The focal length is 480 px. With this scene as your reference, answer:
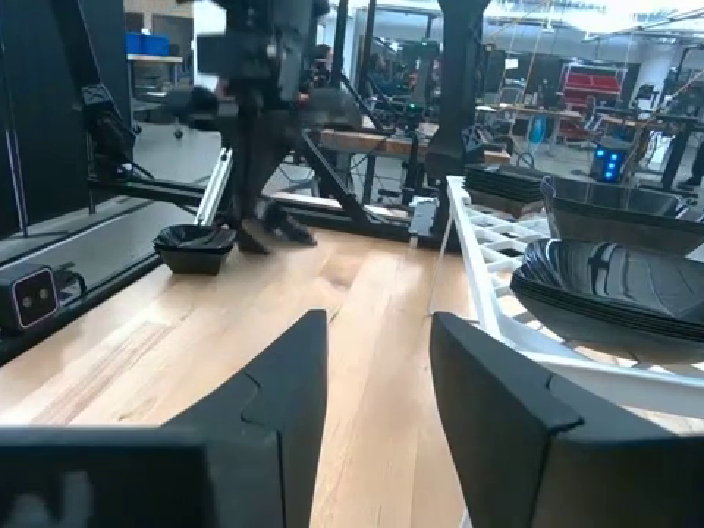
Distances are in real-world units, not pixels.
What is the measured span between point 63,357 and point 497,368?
1.348 feet

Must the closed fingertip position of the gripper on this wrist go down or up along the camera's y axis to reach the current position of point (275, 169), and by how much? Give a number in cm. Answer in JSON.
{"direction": "up", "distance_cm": 10.7}

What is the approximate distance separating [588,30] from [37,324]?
15.573 ft

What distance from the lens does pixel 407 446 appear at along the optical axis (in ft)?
1.12

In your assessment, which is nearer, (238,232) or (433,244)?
(238,232)

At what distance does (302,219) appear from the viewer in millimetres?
795

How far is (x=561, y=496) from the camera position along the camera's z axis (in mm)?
57

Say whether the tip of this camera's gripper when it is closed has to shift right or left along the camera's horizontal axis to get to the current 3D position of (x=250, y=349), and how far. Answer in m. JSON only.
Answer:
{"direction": "left", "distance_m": 0.100}

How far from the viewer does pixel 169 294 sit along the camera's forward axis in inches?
20.17

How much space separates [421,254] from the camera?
727 mm

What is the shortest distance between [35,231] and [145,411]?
2.71 m

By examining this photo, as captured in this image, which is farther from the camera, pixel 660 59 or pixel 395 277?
pixel 660 59

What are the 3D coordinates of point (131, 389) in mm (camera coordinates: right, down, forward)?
(-170, 96, 358)

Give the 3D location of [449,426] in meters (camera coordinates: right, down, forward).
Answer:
(0.019, 0.031, 0.093)

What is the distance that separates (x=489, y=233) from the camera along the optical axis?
321mm

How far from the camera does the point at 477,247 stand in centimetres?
27.7

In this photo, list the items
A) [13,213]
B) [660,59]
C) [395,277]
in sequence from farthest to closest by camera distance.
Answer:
1. [660,59]
2. [13,213]
3. [395,277]

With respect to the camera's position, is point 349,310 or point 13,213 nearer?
point 349,310

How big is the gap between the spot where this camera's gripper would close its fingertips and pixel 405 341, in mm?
378

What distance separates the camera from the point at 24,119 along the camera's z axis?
7.636 feet

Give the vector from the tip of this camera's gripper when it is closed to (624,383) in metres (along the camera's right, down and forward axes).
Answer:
(0.092, 0.025, 0.066)

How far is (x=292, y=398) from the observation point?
66mm

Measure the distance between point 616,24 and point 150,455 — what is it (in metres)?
4.99

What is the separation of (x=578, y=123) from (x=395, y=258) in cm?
419.7

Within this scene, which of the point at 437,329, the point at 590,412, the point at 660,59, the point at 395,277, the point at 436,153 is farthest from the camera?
the point at 660,59

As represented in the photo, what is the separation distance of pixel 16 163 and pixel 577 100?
419.8cm

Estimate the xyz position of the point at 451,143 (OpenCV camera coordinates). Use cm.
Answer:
(14.1, -17.3, 68.4)
